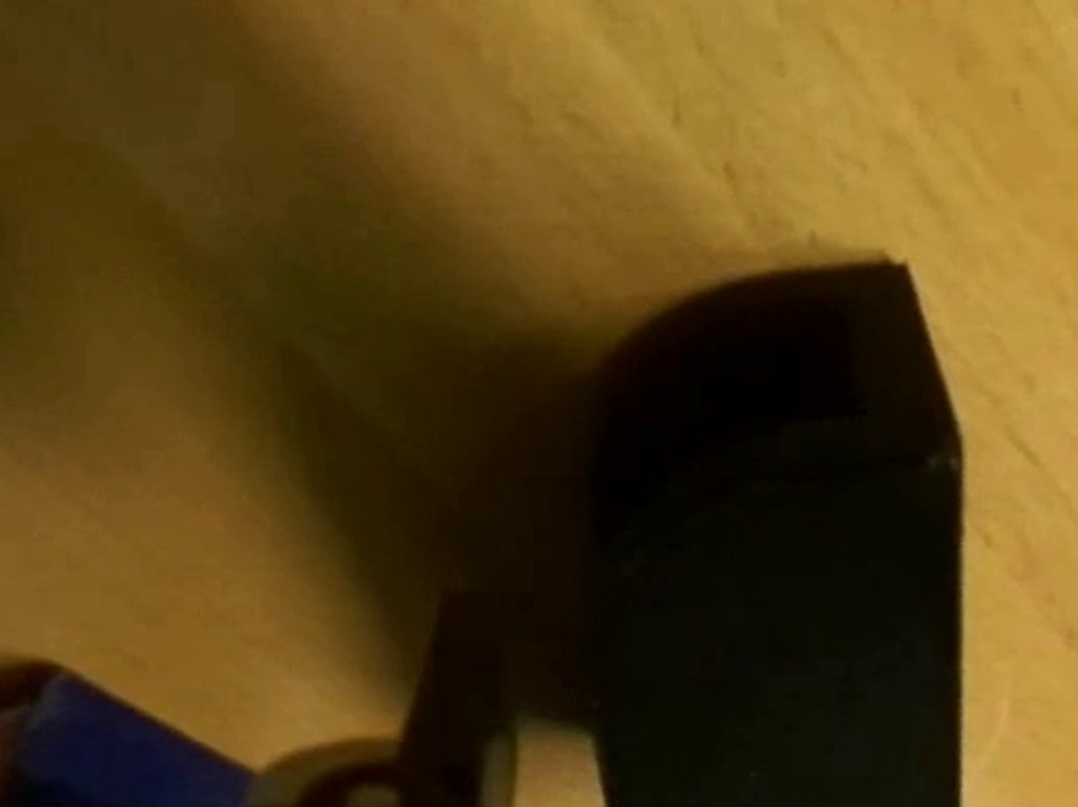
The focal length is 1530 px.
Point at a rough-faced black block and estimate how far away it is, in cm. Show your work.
Location: (776, 428)
Endpoints: (589, 612), (958, 614)
Size in the image = √((958 - 589)² + (614 - 612)²) = 369 px
Physical size ≈ 4.2 cm
Distance = focal length × physical size / size in the image = 1530 × 4.2 / 369 = 17.4 cm
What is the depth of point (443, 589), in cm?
23.1
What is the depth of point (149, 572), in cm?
22.9
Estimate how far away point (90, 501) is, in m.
0.221
